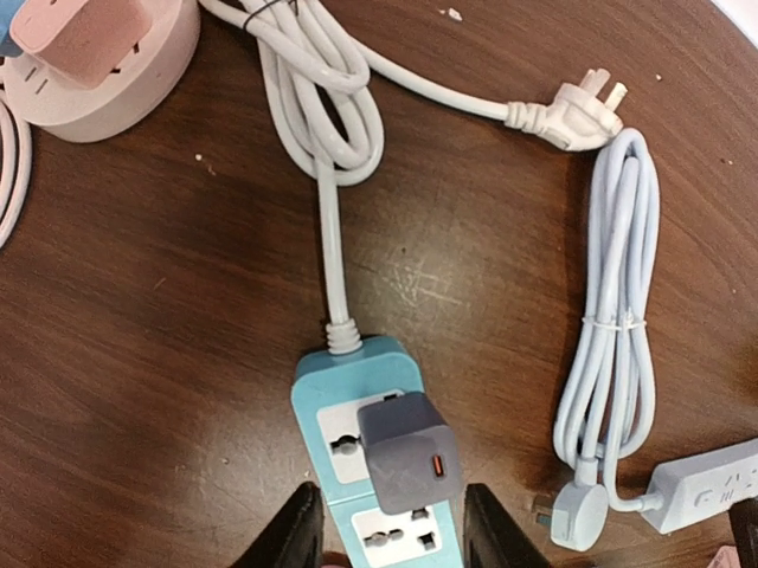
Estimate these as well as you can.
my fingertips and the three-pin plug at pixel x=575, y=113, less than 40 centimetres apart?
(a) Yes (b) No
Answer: a
